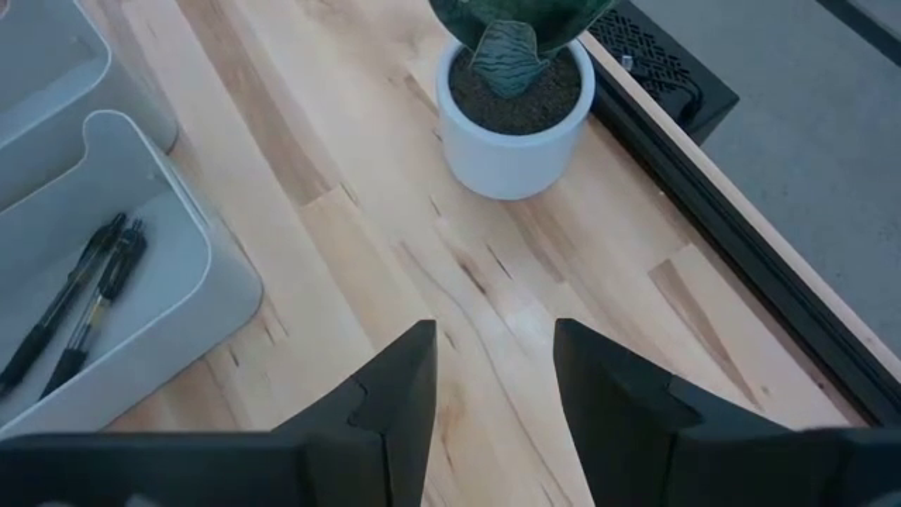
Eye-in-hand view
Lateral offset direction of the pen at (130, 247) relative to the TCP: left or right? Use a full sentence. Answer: The side of the gripper that the pen at (130, 247) is on is the left.
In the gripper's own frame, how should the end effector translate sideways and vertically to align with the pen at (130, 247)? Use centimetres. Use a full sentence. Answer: The alignment correction needed for the pen at (130, 247) in the gripper's own frame is 23.4 cm to the left and 4.8 cm down.
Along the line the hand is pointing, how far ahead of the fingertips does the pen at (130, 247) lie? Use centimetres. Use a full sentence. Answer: The fingertips would draw level with the pen at (130, 247) after a forward move of 20.0 cm.
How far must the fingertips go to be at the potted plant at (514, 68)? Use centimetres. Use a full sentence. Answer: The potted plant at (514, 68) is located 16.8 cm from the end effector's fingertips.
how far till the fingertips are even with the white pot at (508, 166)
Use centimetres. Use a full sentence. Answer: The approach depth from the fingertips to the white pot at (508, 166) is about 18.9 cm.
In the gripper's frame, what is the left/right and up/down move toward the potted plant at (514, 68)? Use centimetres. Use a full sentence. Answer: To line the gripper up with the potted plant at (514, 68) in its own frame, it should move 2.1 cm to the right and 6.4 cm up.
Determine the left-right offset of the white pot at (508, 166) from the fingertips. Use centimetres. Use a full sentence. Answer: The off-center distance of the white pot at (508, 166) from the gripper centerline is 2.5 cm to the right.
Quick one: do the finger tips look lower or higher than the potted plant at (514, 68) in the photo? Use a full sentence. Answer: In the photo, the finger tips appear lower than the potted plant at (514, 68).
